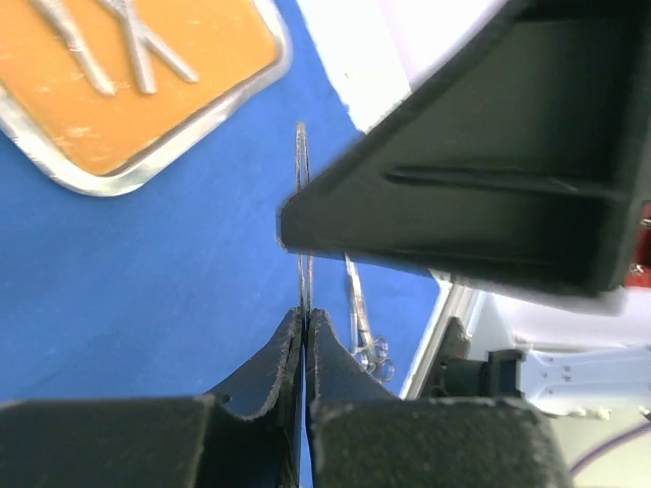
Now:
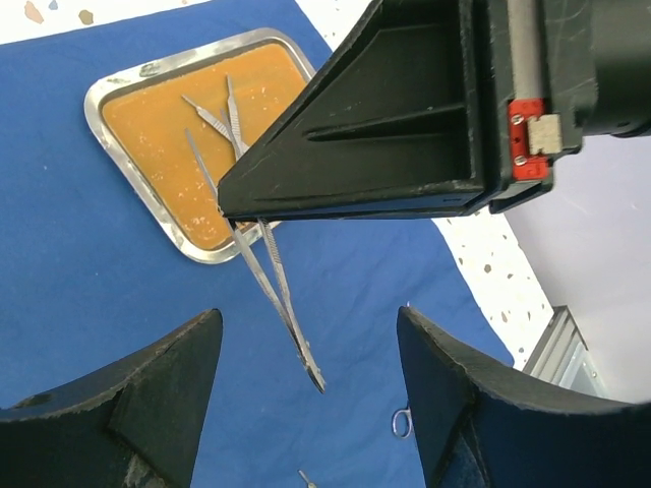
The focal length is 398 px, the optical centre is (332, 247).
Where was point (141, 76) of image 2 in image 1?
out of view
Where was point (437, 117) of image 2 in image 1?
moved
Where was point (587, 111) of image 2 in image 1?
moved
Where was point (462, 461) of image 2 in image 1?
on the gripper
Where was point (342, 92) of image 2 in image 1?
moved
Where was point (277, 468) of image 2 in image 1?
hidden
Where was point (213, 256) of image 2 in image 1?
[110, 185]
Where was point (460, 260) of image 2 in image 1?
hidden
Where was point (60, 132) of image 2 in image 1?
out of view
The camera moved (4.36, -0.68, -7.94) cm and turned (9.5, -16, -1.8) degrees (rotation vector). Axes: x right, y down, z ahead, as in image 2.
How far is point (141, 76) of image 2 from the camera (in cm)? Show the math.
Same point in image 1: out of view, so can't triangulate
Estimated depth ~ 35.3 cm
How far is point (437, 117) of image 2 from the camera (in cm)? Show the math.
Same point in image 1: it moved, so can't triangulate
Estimated depth ~ 11.1 cm
